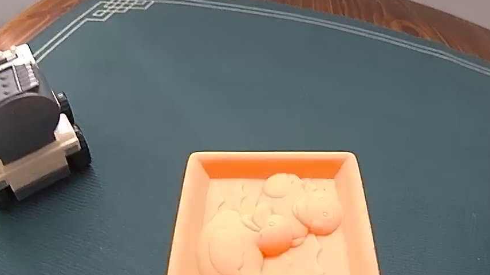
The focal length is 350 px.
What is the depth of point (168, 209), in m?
0.192
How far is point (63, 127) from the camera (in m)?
0.177
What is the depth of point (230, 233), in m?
0.095
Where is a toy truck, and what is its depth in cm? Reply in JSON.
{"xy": [25, 132], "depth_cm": 14.6}
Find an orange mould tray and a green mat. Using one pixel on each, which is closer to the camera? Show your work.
Orange mould tray: at (272, 252), depth ≈ 9.4 cm
Green mat: at (268, 87), depth ≈ 29.1 cm
Compare the depths: 9.4 < 29.1
Closer: orange mould tray
